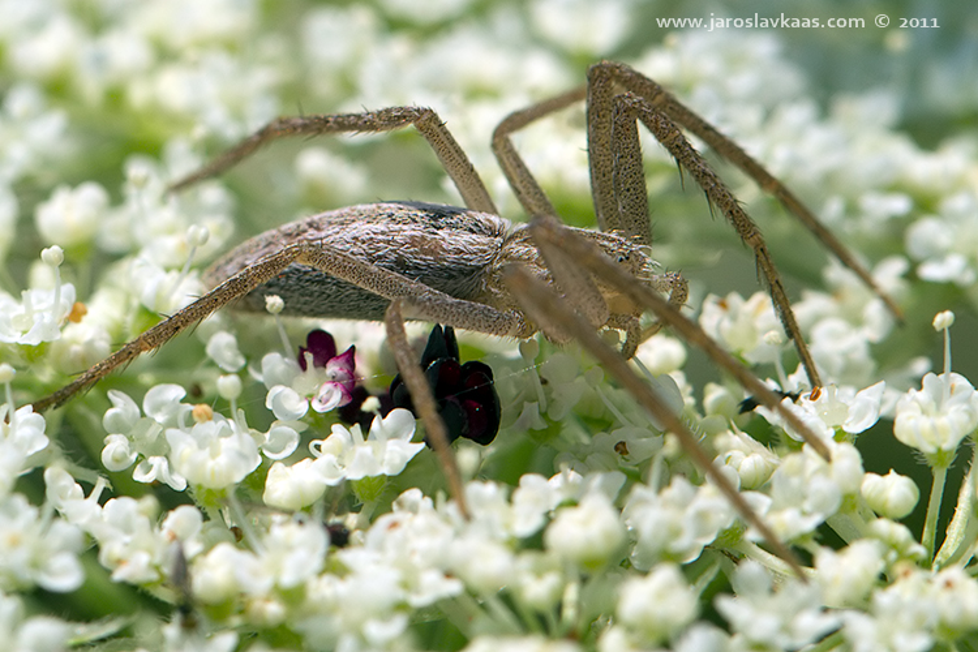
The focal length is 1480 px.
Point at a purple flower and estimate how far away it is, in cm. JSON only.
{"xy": [457, 390], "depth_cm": 3.1}
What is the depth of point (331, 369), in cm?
3.1
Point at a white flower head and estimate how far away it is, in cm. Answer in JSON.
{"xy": [832, 410], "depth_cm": 3.0}
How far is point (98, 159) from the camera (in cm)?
3.9
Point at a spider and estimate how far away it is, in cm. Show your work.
Location: (503, 251)
Endpoints: (34, 407), (836, 244)
Size in the image = sqrt((836 - 34)^2 + (407 - 244)^2) = 818 px
True size: about 1.8 cm
Depth = focal length * true size / size in the image = 1480 * 1.8 / 818 = 3.3 cm
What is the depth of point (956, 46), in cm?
4.1
